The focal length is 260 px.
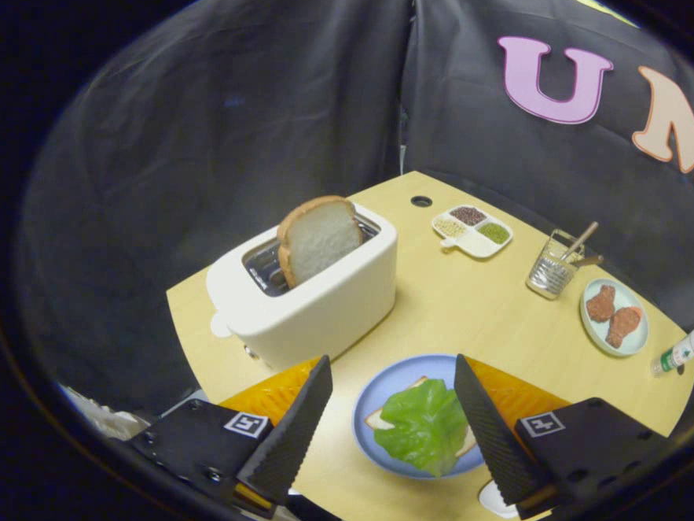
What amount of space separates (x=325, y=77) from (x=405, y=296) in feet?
1.997

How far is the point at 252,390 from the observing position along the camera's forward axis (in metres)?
0.101

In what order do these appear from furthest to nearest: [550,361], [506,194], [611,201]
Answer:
[506,194], [611,201], [550,361]

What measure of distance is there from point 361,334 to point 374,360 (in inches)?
1.76

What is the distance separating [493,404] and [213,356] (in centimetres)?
40.1

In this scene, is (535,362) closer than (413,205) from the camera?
Yes

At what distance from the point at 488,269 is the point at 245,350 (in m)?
0.453

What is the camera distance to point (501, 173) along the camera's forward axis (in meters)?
0.597

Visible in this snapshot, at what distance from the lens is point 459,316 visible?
366 millimetres

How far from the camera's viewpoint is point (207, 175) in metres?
0.492

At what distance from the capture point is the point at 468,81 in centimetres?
48.5

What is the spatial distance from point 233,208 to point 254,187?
0.243 ft

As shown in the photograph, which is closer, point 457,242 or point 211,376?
point 211,376

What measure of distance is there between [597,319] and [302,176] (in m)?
0.764

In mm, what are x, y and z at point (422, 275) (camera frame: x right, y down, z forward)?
(130, 31, 434)

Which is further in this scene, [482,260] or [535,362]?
[482,260]

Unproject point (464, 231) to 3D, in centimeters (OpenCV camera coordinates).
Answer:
(24.0, -6.9, 48.8)

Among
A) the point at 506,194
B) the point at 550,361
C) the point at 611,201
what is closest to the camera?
the point at 550,361

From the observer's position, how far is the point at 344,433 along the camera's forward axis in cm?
25.6

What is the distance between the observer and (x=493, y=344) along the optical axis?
323mm

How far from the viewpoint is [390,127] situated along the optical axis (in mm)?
698

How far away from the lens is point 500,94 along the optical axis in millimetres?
450

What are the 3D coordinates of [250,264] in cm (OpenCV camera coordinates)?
(-10.3, 0.4, 25.9)
